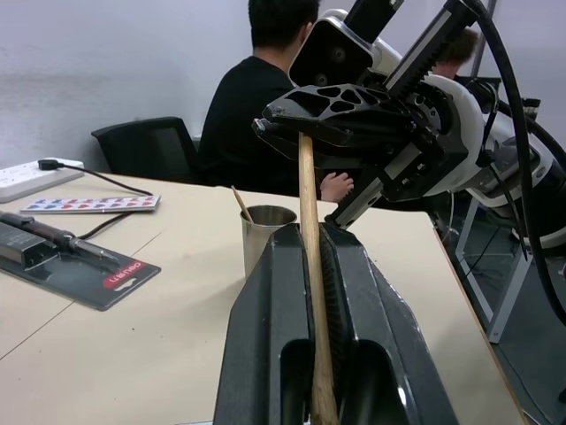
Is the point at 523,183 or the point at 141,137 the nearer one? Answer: The point at 523,183 is nearer.
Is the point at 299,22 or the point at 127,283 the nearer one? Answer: The point at 127,283 is nearer.
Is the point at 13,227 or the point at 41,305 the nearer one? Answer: The point at 41,305 is nearer.
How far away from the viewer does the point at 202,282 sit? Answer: 405 mm or so.
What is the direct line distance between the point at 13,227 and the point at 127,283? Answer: It comes to 185 mm.
